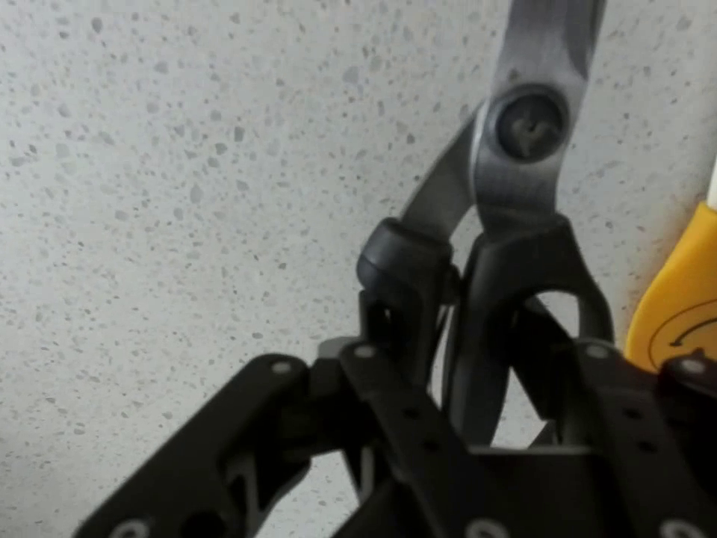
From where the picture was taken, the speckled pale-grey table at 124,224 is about 19.9 centimetres away.
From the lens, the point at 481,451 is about 9.8 centimetres away.
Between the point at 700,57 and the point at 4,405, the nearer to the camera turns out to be the point at 700,57.
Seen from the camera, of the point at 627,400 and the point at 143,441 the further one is the point at 143,441.
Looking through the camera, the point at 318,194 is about 19.7 centimetres away.
